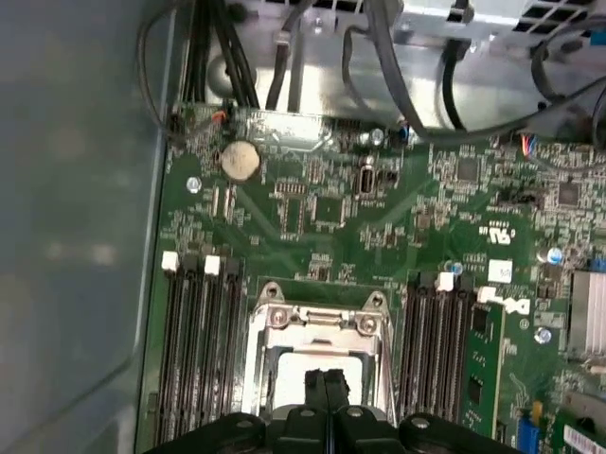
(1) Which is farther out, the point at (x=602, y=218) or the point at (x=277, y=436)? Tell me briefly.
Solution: I think the point at (x=602, y=218).
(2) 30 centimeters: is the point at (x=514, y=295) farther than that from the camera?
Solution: Nope
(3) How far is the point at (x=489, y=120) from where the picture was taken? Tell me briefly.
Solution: It's roughly 21.9 centimeters from the lens.
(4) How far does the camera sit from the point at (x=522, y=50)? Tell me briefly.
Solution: Close to 22.3 centimeters.
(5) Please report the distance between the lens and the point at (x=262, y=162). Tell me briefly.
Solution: It's roughly 20.0 centimeters from the lens.
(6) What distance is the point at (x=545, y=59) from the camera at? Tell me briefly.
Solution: Approximately 22.3 centimeters.
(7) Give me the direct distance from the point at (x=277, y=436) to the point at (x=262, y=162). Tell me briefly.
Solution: Close to 13.7 centimeters.
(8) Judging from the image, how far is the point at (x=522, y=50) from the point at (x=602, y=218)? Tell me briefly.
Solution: About 10.8 centimeters, straight-line.
